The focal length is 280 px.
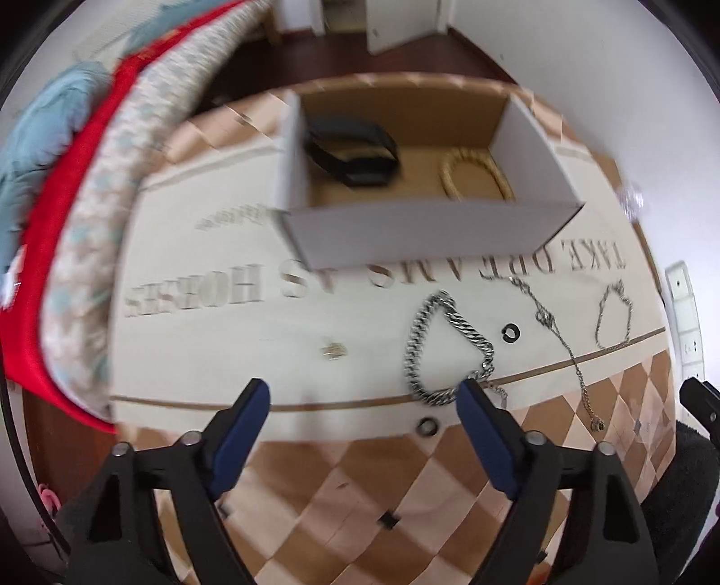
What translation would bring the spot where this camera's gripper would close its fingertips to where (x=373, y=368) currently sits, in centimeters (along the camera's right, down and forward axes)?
(0.7, 0.5, 4.0)

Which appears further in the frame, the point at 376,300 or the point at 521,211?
the point at 376,300

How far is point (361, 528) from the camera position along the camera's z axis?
0.456ft

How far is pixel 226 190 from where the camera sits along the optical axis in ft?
0.710

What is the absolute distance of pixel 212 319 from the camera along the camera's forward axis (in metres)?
0.183

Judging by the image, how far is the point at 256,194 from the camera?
0.698ft

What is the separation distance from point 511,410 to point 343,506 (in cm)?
12.8

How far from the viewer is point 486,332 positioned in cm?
17.4

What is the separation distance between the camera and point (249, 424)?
0.090m

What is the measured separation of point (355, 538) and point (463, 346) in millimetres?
152

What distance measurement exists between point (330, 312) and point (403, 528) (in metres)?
0.158

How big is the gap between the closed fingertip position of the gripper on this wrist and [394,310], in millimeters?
63

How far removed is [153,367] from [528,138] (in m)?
0.347

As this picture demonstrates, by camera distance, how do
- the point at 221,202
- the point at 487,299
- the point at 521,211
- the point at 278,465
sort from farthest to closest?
the point at 221,202 > the point at 487,299 > the point at 278,465 > the point at 521,211

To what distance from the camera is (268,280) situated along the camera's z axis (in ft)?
0.622

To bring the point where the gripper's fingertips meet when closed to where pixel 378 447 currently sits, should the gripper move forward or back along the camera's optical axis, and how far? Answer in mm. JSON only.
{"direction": "forward", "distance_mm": 25}

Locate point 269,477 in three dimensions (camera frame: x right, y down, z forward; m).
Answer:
(-0.061, 0.114, 0.150)

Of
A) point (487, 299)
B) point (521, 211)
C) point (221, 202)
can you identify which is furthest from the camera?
point (221, 202)

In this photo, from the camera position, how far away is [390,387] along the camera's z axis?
167 mm

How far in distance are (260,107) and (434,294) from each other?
0.295m

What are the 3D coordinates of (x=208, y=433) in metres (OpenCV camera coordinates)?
(-0.050, 0.042, 0.073)

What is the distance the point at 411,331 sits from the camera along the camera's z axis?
0.176 m

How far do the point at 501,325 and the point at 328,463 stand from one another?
0.147 m

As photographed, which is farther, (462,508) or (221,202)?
(221,202)

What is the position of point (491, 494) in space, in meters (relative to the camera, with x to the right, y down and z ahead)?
(0.089, 0.130, 0.142)

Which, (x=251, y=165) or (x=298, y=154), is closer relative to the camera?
(x=298, y=154)

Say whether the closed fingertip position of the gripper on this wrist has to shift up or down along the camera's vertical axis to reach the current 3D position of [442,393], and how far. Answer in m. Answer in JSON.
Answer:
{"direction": "down", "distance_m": 0.021}
